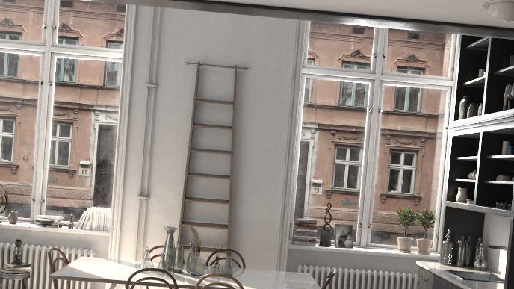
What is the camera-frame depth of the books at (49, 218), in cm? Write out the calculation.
Edge pixels: (35, 218), (64, 219)
True size parallel to the image plane ≈ 30.7 cm
Size in the image = sqrt((64 - 35)^2 + (219 - 218)^2) = 29 px
Focal length ≈ 660 px
Depth = focal length * true size / size in the image = 660 * 30.7 / 29 = 698.7 cm
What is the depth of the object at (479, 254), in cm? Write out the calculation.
Edge pixels: (481, 238), (476, 269)
True size parallel to the image plane ≈ 30.7 cm
Size in the image = sqrt((481 - 476)^2 + (269 - 238)^2) = 31 px
Depth = focal length * true size / size in the image = 660 * 30.7 / 31 = 653.6 cm
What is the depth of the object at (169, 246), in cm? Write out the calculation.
Edge pixels: (171, 226), (167, 270)
True size parallel to the image plane ≈ 40.4 cm
Size in the image = sqrt((171 - 167)^2 + (270 - 226)^2) = 44 px
Depth = focal length * true size / size in the image = 660 * 40.4 / 44 = 606.0 cm
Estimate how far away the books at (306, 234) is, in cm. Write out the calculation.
Edge pixels: (293, 235), (316, 235)
True size parallel to the image plane ≈ 26.0 cm
Size in the image = 316 - 293 = 23 px
Depth = focal length * true size / size in the image = 660 * 26.0 / 23 = 746.1 cm
